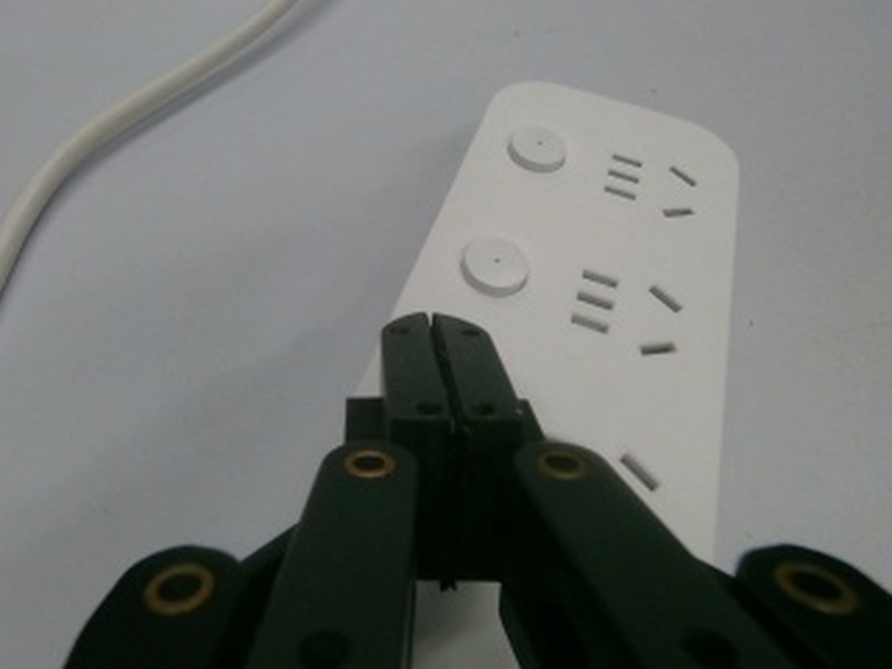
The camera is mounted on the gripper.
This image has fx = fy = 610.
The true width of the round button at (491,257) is 14 millimetres.
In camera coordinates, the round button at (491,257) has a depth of 133 millimetres.
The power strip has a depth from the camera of 136 millimetres.
